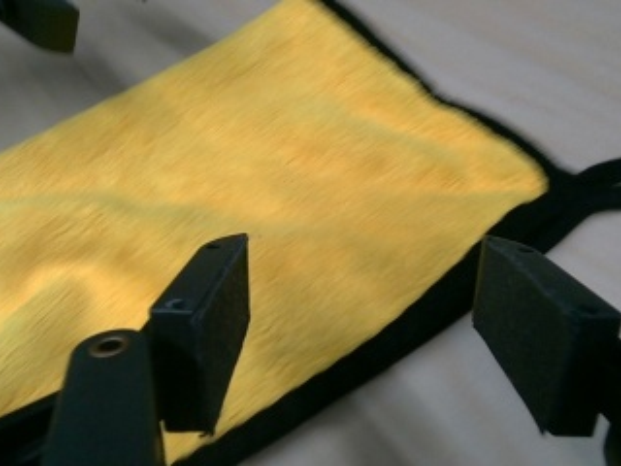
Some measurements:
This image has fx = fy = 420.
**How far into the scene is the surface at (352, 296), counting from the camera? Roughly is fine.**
0.14 metres.

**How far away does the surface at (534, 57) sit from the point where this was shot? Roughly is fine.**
0.21 metres.

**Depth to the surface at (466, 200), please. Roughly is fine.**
0.16 metres.

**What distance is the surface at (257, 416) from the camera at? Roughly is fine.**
0.13 metres.

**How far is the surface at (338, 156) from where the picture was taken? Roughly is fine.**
0.18 metres.

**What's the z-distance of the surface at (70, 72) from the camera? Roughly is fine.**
0.26 metres.

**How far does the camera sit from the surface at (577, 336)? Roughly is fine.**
0.06 metres.

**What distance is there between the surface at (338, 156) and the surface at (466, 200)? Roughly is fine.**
0.06 metres.

